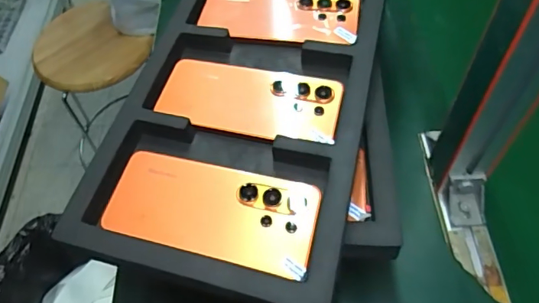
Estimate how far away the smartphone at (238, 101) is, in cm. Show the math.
Edges: (163, 87), (338, 116)
Actual span parallel to the image plane ≈ 16.6 cm
Apparent span = √((338 − 163)² + (116 − 87)²) = 177 px
Focal length ≈ 470 px
Distance = focal length × actual span ÷ apparent span = 470 × 16.6 ÷ 177 = 44.1 cm
